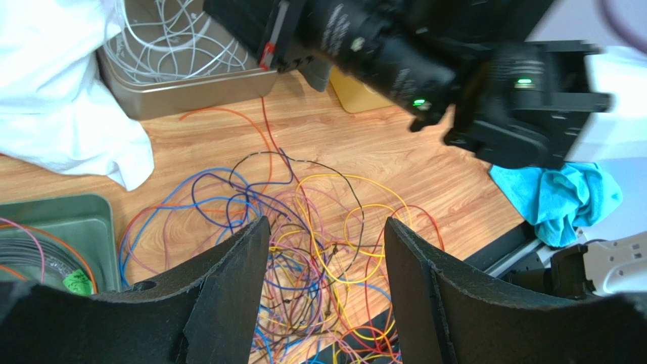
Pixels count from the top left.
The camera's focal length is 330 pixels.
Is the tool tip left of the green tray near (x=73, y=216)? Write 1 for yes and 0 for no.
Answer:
0
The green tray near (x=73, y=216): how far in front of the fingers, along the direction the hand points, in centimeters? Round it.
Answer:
7 cm
